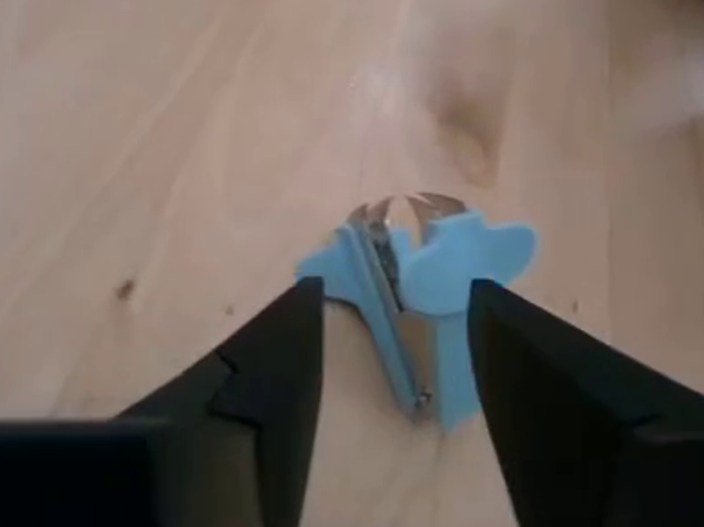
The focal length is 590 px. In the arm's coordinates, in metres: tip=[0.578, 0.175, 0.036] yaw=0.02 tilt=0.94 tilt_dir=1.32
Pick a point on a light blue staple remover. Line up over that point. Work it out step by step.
Light blue staple remover: pixel (417, 284)
Spot straight below the gripper: (326, 366)
Gap right in the image ≈ 0.016 m
Gap up in the image ≈ 0.017 m
Image right, in the arm's axes = (cos(yaw), sin(yaw)) = (cos(0.02), sin(0.02)) = (1.000, 0.020)
Image up, in the arm's axes = (-sin(yaw), cos(yaw)) = (-0.020, 1.000)
Move = gap right × image right + gap up × image up = 0.016 × (1.000, 0.020) + 0.017 × (-0.020, 1.000) = (0.016, 0.017) m
New position = tip + move = (0.578, 0.175) + (0.016, 0.017) = (0.594, 0.192) m
Distance to move = √(0.016² + 0.017²) = 0.023 m
Lined up before moving (within 0.02 m)? 0.023 ≥ 0.02, so no
